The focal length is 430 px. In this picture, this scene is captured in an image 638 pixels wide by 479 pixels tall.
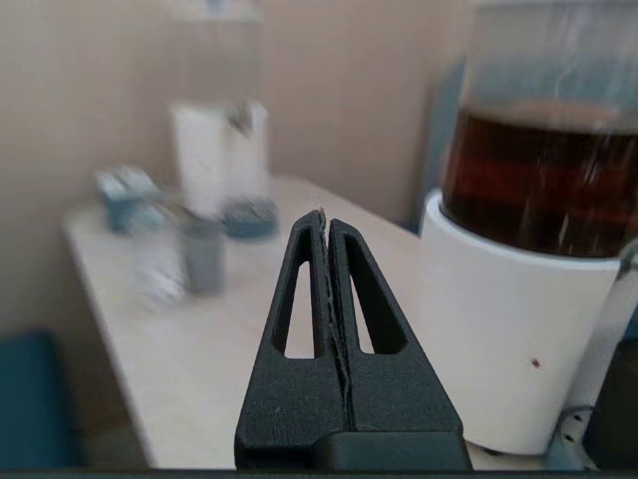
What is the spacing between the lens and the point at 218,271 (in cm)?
77.2

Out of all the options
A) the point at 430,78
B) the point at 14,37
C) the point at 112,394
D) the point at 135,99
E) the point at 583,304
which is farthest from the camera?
the point at 430,78

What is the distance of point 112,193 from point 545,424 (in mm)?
1025

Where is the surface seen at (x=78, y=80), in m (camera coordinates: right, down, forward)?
(-0.639, -0.422, 1.093)

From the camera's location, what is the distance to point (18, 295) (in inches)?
46.18

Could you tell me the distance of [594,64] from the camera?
0.36m

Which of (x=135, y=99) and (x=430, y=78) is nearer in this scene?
(x=135, y=99)

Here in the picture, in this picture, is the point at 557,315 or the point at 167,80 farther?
the point at 167,80

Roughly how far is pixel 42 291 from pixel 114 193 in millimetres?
435

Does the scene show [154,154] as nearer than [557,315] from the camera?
No

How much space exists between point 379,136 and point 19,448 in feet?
4.86

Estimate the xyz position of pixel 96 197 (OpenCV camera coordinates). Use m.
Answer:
(-0.652, -0.123, 1.210)

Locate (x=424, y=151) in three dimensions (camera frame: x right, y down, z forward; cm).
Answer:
(44.7, -37.7, 188.2)

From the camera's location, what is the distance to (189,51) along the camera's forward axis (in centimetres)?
101.5

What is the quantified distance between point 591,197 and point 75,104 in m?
1.19

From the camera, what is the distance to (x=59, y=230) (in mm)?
1181

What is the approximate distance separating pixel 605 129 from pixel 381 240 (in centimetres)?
61.8

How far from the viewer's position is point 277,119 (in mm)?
1399

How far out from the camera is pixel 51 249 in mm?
1183

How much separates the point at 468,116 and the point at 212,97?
811 mm

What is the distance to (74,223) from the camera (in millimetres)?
1095

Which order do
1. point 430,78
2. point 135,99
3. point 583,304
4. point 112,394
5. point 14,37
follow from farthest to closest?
point 430,78 → point 112,394 → point 135,99 → point 14,37 → point 583,304

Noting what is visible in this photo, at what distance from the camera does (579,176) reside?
0.38 meters
